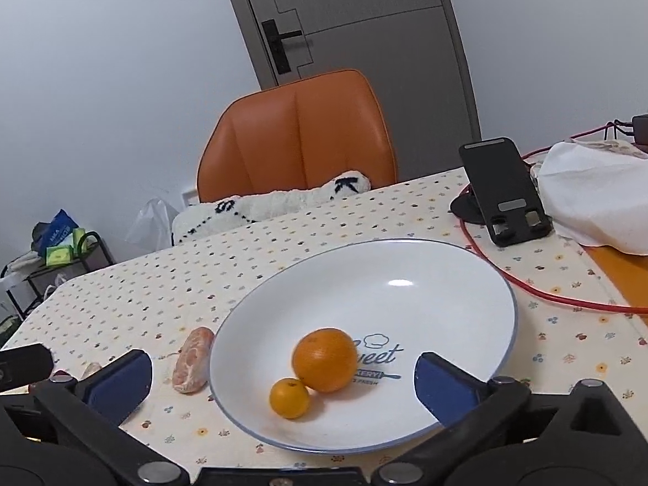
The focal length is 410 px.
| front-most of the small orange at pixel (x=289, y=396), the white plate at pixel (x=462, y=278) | small orange |
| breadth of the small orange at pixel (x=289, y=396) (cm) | 2.7 |
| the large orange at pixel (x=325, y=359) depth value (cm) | 23.5 |
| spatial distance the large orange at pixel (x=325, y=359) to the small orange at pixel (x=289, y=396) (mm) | 32 |
